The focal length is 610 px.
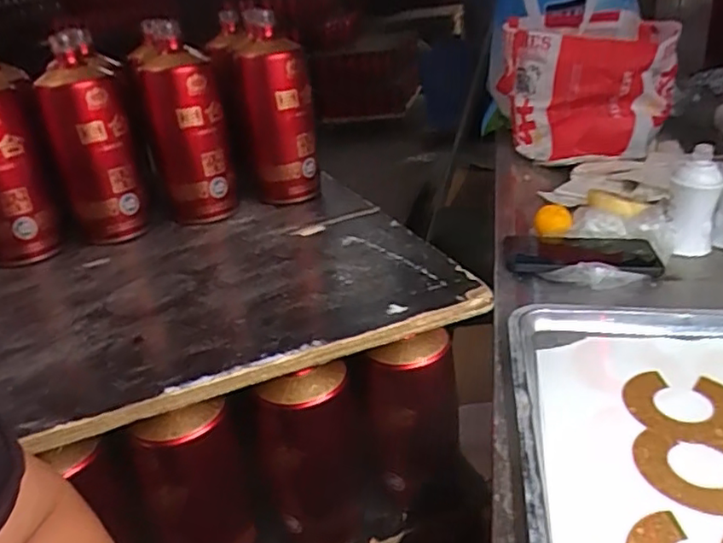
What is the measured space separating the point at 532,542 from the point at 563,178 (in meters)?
0.735

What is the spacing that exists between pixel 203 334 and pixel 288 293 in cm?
8.9

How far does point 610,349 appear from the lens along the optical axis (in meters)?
0.536

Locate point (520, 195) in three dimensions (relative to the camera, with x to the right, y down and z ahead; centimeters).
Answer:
(28.7, -13.7, 109.5)

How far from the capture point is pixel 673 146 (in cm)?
125.2

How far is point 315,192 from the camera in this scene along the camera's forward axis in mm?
722

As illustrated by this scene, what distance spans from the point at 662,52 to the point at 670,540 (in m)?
0.808

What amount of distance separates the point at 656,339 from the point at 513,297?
160 millimetres

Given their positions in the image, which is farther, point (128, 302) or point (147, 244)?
point (147, 244)

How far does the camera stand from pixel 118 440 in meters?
0.439

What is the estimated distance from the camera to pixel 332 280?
1.769ft

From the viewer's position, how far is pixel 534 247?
2.468ft

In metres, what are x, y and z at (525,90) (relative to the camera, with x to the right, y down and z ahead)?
(0.284, -0.313, 1.053)

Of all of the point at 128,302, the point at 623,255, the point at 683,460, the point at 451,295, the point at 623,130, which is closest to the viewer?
the point at 683,460

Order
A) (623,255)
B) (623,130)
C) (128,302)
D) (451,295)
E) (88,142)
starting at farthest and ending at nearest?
(623,130), (623,255), (88,142), (128,302), (451,295)

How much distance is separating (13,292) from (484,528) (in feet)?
1.673

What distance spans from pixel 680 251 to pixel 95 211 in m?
0.651

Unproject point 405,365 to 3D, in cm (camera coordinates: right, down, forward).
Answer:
(3.6, 7.8, 50.2)

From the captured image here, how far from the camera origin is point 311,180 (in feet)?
2.351

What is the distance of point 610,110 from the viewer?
977mm

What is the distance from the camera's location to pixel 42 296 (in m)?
0.581

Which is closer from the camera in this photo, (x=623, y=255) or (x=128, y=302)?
(x=128, y=302)
